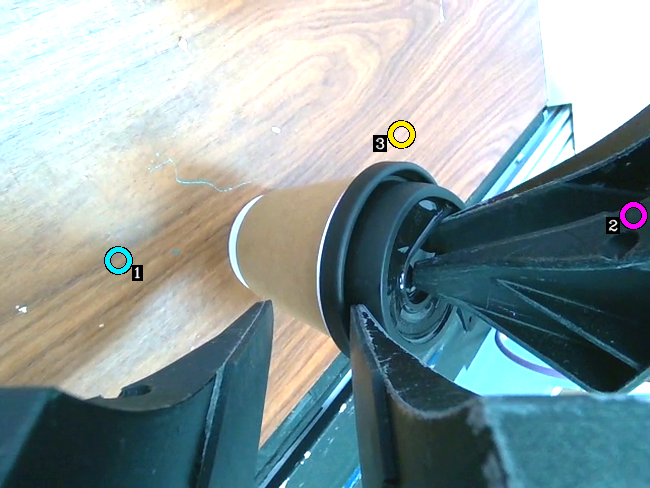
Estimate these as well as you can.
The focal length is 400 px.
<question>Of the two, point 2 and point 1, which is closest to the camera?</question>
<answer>point 2</answer>
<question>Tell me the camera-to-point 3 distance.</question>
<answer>31.8cm</answer>
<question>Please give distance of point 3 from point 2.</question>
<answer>23.2cm</answer>
